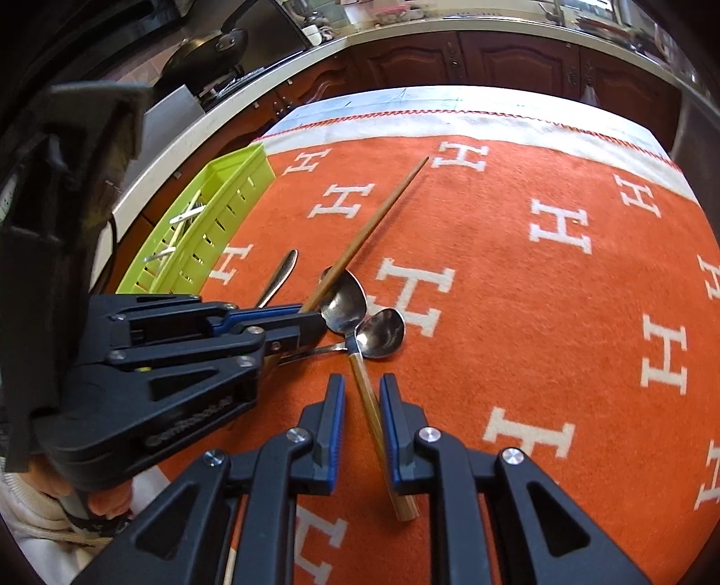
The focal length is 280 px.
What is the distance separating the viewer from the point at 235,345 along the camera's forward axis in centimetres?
10.0

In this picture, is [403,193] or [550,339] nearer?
[550,339]

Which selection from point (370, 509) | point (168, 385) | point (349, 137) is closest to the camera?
point (168, 385)

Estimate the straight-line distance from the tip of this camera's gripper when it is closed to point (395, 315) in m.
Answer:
0.04

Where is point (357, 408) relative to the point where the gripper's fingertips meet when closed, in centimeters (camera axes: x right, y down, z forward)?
(-0.3, 1.4, 0.5)

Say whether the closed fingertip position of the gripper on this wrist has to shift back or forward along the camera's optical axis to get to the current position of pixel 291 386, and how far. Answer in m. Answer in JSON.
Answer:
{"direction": "forward", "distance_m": 0.023}

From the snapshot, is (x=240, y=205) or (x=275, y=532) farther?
(x=240, y=205)

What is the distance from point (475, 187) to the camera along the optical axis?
0.594 feet

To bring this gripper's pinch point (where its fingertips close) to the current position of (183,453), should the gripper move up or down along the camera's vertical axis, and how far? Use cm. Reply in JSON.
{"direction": "down", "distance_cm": 6.9}

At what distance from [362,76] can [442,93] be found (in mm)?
621

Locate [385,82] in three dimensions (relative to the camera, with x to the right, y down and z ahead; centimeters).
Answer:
(8.3, -76.0, 68.4)

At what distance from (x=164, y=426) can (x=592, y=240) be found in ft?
0.77

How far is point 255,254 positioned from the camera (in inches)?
8.79

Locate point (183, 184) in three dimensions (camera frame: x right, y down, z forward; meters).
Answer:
(-0.312, -0.221, 0.373)

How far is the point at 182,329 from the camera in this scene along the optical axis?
12.0cm

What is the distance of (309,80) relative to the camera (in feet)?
1.74

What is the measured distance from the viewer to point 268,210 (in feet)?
0.83

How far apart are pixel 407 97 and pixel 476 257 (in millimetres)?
325

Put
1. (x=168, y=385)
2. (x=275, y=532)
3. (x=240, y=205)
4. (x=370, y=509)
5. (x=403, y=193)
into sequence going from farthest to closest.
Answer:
(x=240, y=205) > (x=403, y=193) > (x=370, y=509) > (x=168, y=385) > (x=275, y=532)

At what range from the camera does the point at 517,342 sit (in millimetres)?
123

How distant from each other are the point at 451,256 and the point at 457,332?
5.1 cm

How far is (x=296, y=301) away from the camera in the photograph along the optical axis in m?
0.18

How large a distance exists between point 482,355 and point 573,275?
0.258 feet

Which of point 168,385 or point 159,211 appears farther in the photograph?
point 159,211

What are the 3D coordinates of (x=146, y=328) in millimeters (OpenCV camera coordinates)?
(-101, 9, 100)

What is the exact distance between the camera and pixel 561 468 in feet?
0.28

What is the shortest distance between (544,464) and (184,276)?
11.30 inches
